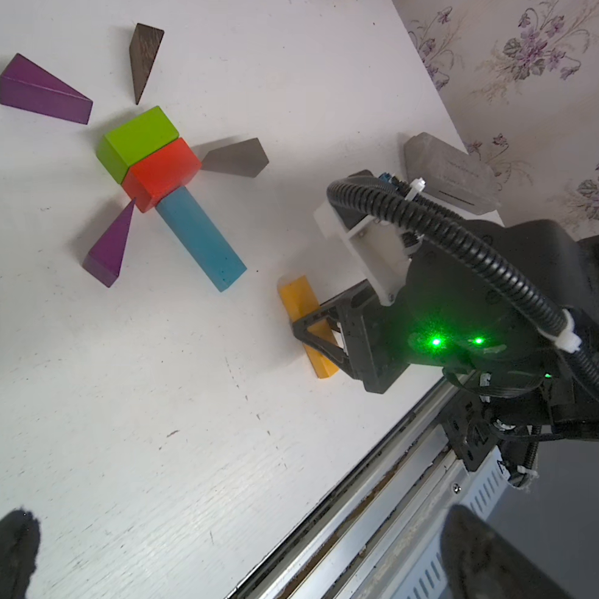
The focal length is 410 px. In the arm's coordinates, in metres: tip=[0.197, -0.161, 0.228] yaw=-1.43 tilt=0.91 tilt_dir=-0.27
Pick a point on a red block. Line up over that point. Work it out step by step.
Red block: at (172, 166)
Spot straight below the gripper: (91, 479)
Gap right in the picture ≈ 0.033 m
Gap up in the picture ≈ 0.226 m
Picture right, in the arm's axes = (cos(yaw), sin(yaw)) = (cos(-1.43), sin(-1.43)) = (0.140, -0.990)
Picture up, in the arm's axes = (-sin(yaw), cos(yaw)) = (0.990, 0.140)
Move = gap right × picture right + gap up × picture up = 0.033 × (0.140, -0.990) + 0.226 × (0.990, 0.140) = (0.228, -0.001) m
New position = tip + move = (0.197, -0.161) + (0.228, -0.001) = (0.425, -0.162) m
Distance to move = √(0.228² + (-0.001)²) = 0.228 m
Lined up before moving (within 0.02 m)? 0.228 ≥ 0.02, so no
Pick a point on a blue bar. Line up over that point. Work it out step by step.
Blue bar: at (180, 211)
Spot straight below the gripper: (91, 479)
Gap right in the picture ≈ 0.048 m
Gap up in the picture ≈ 0.197 m
Picture right, in the arm's axes = (cos(yaw), sin(yaw)) = (cos(-1.43), sin(-1.43)) = (0.140, -0.990)
Picture up, in the arm's axes = (-sin(yaw), cos(yaw)) = (0.990, 0.140)
Move = gap right × picture right + gap up × picture up = 0.048 × (0.140, -0.990) + 0.197 × (0.990, 0.140) = (0.202, -0.020) m
New position = tip + move = (0.197, -0.161) + (0.202, -0.020) = (0.399, -0.181) m
Distance to move = √(0.202² + (-0.020)²) = 0.203 m
Lined up before moving (within 0.02 m)? 0.203 ≥ 0.02, so no
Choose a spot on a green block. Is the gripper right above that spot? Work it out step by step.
Green block: at (139, 138)
Spot straight below the gripper: (91, 479)
Gap right in the picture ≈ 0.005 m
Gap up in the picture ≈ 0.241 m
Picture right, in the arm's axes = (cos(yaw), sin(yaw)) = (cos(-1.43), sin(-1.43)) = (0.140, -0.990)
Picture up, in the arm's axes = (-sin(yaw), cos(yaw)) = (0.990, 0.140)
Move = gap right × picture right + gap up × picture up = 0.005 × (0.140, -0.990) + 0.241 × (0.990, 0.140) = (0.239, 0.029) m
New position = tip + move = (0.197, -0.161) + (0.239, 0.029) = (0.436, -0.132) m
Distance to move = √(0.239² + 0.029²) = 0.241 m
Lined up (within 0.02 m)? 0.241 ≥ 0.02, so no
